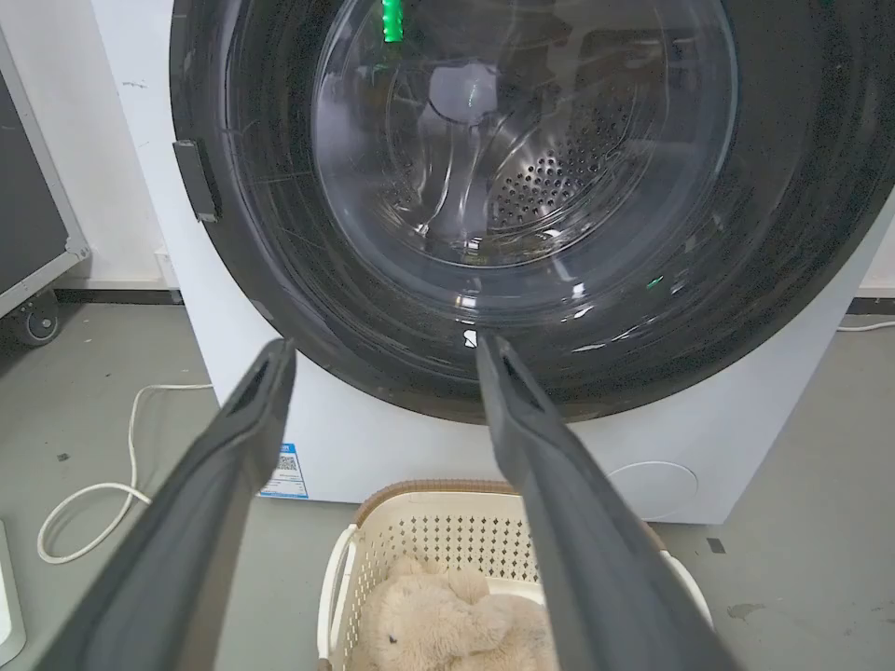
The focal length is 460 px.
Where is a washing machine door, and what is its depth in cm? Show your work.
Location: (813, 233)
Opposite edges: (194, 211), (877, 211)
Span in the image = 877 - 194 = 683 px
Actual span ≈ 48.1 cm
Depth = focal length × actual span / span in the image = 460 × 48.1 / 683 = 32.4 cm
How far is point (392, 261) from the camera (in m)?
0.428
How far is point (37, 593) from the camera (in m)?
0.568
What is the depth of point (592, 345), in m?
0.386
